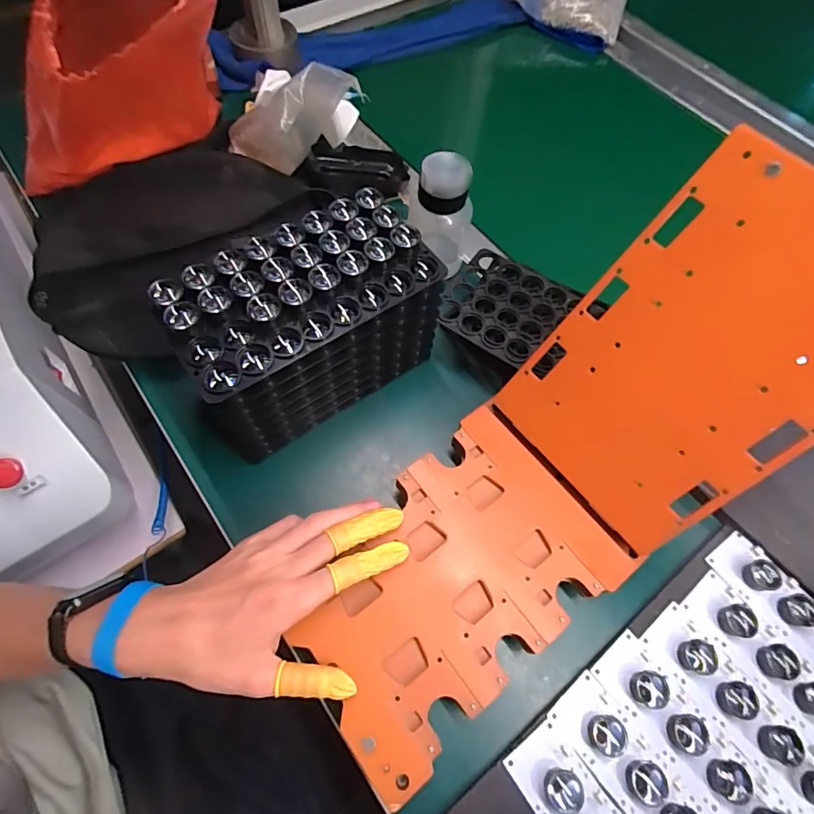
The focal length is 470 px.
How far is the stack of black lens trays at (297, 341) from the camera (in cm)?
37.8
